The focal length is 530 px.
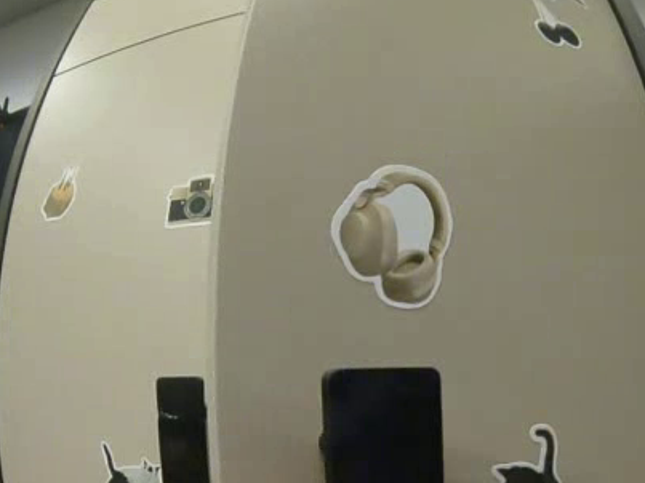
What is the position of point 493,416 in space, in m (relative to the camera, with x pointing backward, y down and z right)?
(-0.127, 0.054, 0.047)

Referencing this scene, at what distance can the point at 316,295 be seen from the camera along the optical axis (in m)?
0.131

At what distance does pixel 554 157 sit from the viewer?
158 mm

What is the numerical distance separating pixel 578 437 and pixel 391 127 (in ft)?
0.397

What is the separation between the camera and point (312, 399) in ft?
0.397

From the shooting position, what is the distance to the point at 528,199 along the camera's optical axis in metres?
0.151

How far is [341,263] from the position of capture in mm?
135

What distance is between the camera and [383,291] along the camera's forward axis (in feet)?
0.440

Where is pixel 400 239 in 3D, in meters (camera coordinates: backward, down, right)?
(-0.140, -0.001, 0.021)

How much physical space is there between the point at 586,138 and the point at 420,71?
2.52 inches

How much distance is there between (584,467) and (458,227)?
9.2 centimetres

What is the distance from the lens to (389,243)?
13.9 centimetres

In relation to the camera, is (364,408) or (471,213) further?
(471,213)

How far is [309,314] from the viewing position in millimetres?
129

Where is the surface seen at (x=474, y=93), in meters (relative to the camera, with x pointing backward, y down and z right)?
(-0.162, -0.059, 0.048)

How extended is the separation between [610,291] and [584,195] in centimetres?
3.8

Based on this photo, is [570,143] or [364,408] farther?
[570,143]

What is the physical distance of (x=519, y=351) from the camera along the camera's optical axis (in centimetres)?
13.4

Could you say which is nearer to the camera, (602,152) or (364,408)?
(364,408)

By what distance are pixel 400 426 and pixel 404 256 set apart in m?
0.055
